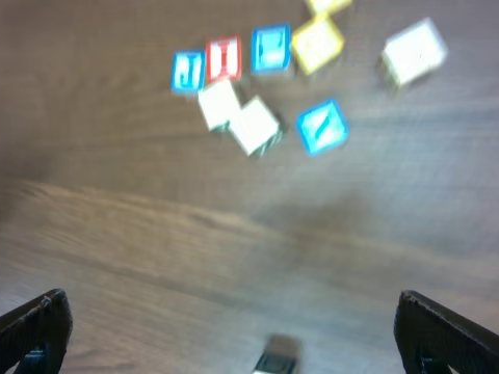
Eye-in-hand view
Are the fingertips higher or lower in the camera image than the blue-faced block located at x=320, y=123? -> lower
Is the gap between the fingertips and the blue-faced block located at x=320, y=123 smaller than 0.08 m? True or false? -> false
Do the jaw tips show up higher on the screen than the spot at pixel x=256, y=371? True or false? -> true
